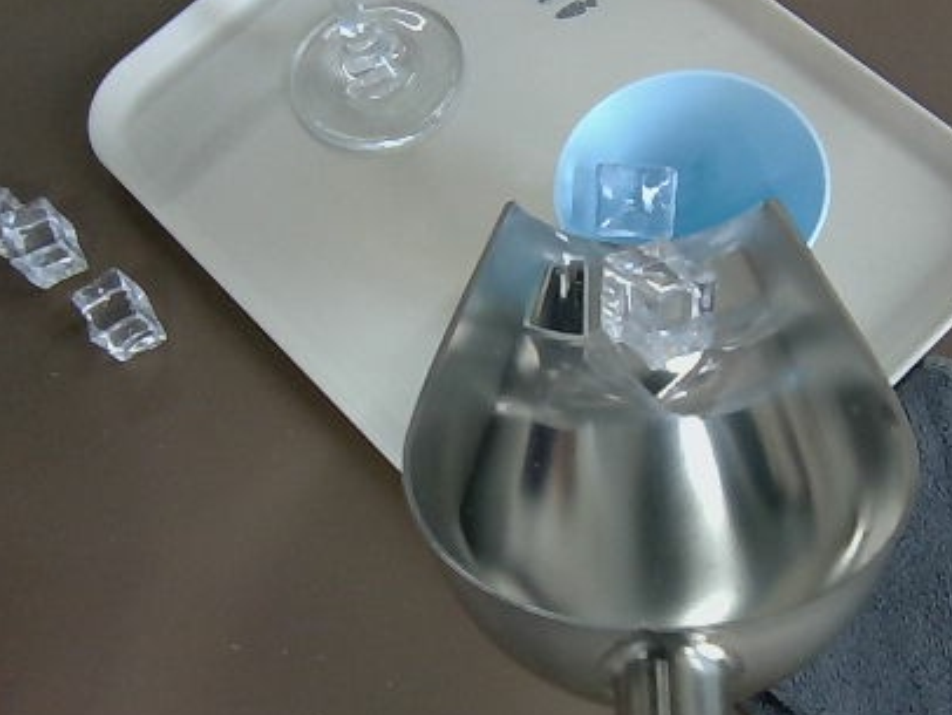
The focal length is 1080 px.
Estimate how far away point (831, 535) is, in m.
0.164
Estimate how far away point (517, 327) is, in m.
0.196
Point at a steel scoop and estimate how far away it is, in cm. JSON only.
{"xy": [662, 512], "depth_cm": 16.5}
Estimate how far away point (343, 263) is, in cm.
39.9
